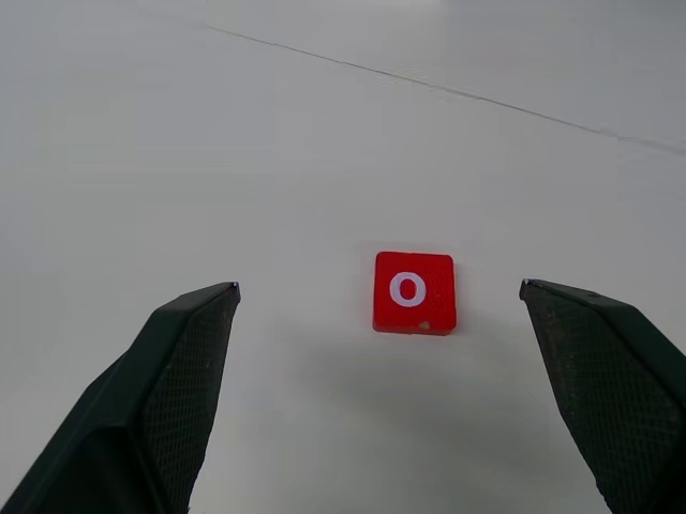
The actual distance between pixel column 222, row 311 and pixel column 626, row 356 is close to 7.5 centimetres.
Between pixel column 278, row 44 and pixel column 222, row 311, the one lying at greater depth is pixel column 278, row 44.
Measured from the camera, pixel column 445, row 339 is 16.4 centimetres away.
The estimated distance from pixel column 400, row 291 to pixel column 445, row 339 is 2.6 centimetres.
In this image, the depth of pixel column 400, row 291 is roughly 16.3 centimetres.
Taking depth into account, pixel column 389, row 311 and pixel column 579, row 391 are 8.5 centimetres apart.
The estimated depth of pixel column 579, row 391 from the camera is 7.9 centimetres.
The distance from the camera to pixel column 389, row 311 is 16.0 centimetres.
